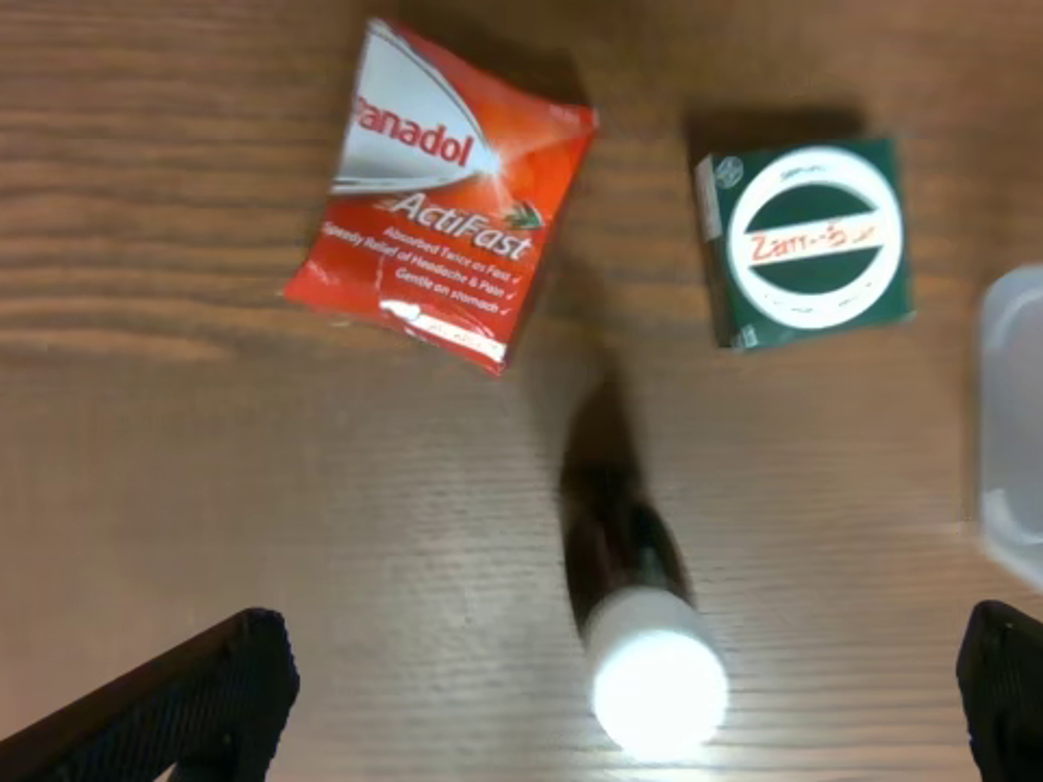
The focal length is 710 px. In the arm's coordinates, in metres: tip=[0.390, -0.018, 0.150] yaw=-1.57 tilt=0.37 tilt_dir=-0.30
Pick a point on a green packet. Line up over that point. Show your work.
Green packet: pixel (805, 235)
Spot straight below the gripper: (555, 438)
Gap right in the picture ≈ 0.078 m
Gap up in the picture ≈ 0.071 m
Picture right, in the arm's axes = (cos(yaw), sin(yaw)) = (cos(-1.57), sin(-1.57)) = (0.001, -1.000)
Picture up, in the arm's axes = (-sin(yaw), cos(yaw)) = (1.000, 0.001)
Move = gap right × picture right + gap up × picture up = 0.078 × (0.001, -1.000) + 0.071 × (1.000, 0.001) = (0.071, -0.078) m
Goal = tip + move = (0.390, -0.018) + (0.071, -0.078) = (0.461, -0.096) m
Length of the move = √(0.071² + (-0.078)²) = 0.105 m
Lined up already (within 0.02 m)? 0.105 ≥ 0.02, so no
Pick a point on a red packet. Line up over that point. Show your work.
Red packet: pixel (461, 148)
Spot straight below the gripper: (555, 438)
Gap right in the picture ≈ -0.030 m
Gap up in the picture ≈ 0.092 m
Picture right, in the arm's axes = (cos(yaw), sin(yaw)) = (cos(-1.57), sin(-1.57)) = (0.001, -1.000)
Picture up, in the arm's axes = (-sin(yaw), cos(yaw)) = (1.000, 0.001)
Move = gap right × picture right + gap up × picture up = -0.030 × (0.001, -1.000) + 0.092 × (1.000, 0.001) = (0.092, 0.030) m
Goal = tip + move = (0.390, -0.018) + (0.092, 0.030) = (0.482, 0.012) m
Length of the move = √(0.092² + 0.030²) = 0.097 m
Lined up already (within 0.02 m)? 0.097 ≥ 0.02, so no
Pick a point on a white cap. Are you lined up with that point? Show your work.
White cap: pixel (659, 694)
Spot straight below the gripper: (555, 438)
Gap right in the picture ≈ 0.017 m
Gap up in the picture ≈ -0.036 m
Picture right, in the arm's axes = (cos(yaw), sin(yaw)) = (cos(-1.57), sin(-1.57)) = (0.001, -1.000)
Picture up, in the arm's axes = (-sin(yaw), cos(yaw)) = (1.000, 0.001)
Move = gap right × picture right + gap up × picture up = 0.017 × (0.001, -1.000) + (-0.036) × (1.000, 0.001) = (-0.036, -0.017) m
Goal = tip + move = (0.390, -0.018) + (-0.036, -0.017) = (0.354, -0.035) m
Length of the move = √((-0.036)² + (-0.017)²) = 0.040 m
Lined up (within 0.02 m)? 0.040 ≥ 0.02, so no
